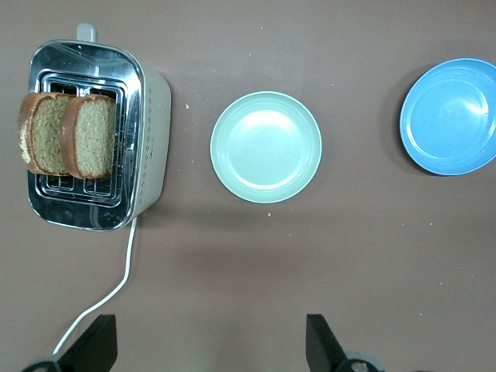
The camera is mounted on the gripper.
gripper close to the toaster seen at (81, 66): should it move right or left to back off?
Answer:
Right
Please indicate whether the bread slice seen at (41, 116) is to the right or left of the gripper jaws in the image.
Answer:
Left
